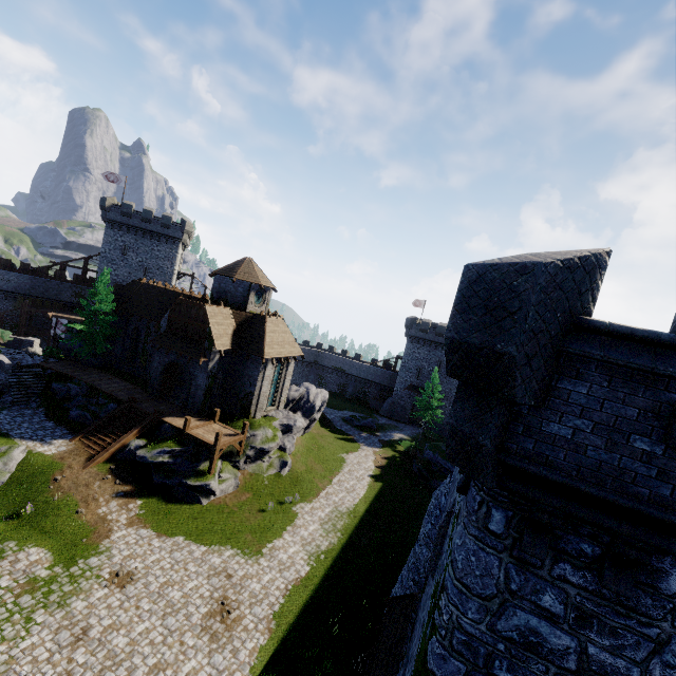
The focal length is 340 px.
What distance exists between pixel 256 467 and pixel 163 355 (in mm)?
12544

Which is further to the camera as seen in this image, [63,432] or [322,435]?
[322,435]

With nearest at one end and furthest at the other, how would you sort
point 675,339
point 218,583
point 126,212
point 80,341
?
point 675,339
point 218,583
point 80,341
point 126,212

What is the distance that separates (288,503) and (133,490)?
10704 millimetres

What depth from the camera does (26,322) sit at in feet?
157

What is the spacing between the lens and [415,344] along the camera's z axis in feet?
184

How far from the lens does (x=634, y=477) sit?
419 centimetres

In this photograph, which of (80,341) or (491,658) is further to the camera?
(80,341)

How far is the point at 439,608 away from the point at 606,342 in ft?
16.7

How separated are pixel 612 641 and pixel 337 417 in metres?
44.1

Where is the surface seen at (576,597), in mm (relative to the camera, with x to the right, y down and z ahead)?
(3391, 3692, 4812)

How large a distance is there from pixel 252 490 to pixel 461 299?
25.8 metres

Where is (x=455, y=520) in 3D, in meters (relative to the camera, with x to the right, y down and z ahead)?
(2.46, 3.81, 7.07)

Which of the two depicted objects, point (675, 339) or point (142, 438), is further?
point (142, 438)

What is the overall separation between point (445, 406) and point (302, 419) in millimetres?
29274

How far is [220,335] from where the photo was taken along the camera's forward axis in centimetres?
2809

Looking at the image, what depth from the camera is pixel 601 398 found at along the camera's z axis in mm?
4328

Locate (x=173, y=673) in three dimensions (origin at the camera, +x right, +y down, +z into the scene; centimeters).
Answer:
(-647, 1320, 1330)

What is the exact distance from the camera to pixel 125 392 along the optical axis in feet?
95.2

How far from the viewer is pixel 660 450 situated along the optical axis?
410 centimetres

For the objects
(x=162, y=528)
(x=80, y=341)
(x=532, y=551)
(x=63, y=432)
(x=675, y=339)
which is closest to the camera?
(x=675, y=339)

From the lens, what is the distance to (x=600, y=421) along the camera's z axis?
433 cm

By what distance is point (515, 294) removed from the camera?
4.34 m
